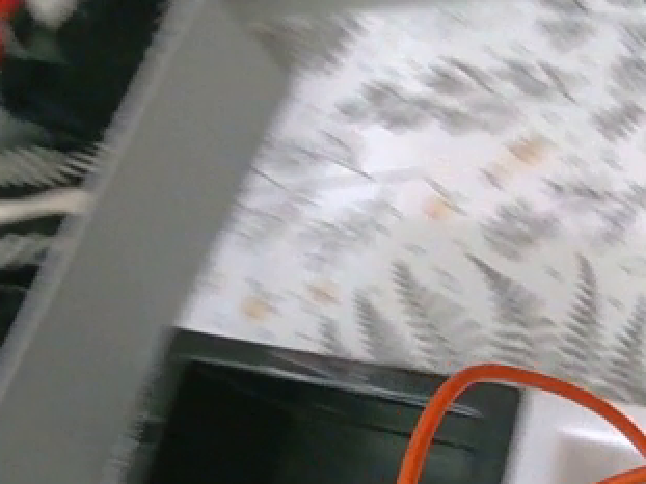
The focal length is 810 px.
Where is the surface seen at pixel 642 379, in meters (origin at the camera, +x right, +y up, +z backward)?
(0.108, -0.046, -0.265)

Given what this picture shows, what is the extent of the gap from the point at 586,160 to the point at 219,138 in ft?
0.508

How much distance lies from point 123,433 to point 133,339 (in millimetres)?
45

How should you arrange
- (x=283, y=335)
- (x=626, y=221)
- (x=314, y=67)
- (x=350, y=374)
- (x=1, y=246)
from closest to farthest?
(x=350, y=374) → (x=626, y=221) → (x=1, y=246) → (x=283, y=335) → (x=314, y=67)

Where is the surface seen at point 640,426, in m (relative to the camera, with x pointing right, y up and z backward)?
(0.076, -0.044, -0.187)

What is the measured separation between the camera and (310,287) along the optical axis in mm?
342

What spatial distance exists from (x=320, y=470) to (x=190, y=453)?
0.210ft

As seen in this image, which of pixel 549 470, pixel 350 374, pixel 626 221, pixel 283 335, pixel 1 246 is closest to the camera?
pixel 549 470

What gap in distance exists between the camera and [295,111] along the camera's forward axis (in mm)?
386

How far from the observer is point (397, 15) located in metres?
0.380

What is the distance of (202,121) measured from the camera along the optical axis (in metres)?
0.346

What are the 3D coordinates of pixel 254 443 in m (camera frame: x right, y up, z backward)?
(-0.023, -0.070, -0.279)

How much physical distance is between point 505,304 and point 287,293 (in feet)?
0.314

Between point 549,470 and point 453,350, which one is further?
point 453,350

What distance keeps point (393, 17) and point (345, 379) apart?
0.689 ft

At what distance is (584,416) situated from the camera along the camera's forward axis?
0.194 meters

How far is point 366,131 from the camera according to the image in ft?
1.184

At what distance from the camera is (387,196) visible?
0.343 metres

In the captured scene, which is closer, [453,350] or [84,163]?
[453,350]

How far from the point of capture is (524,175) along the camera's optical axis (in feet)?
1.038

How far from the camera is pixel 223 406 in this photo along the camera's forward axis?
0.264 metres

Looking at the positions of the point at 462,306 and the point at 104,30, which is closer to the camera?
the point at 462,306

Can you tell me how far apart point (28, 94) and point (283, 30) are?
0.130 m
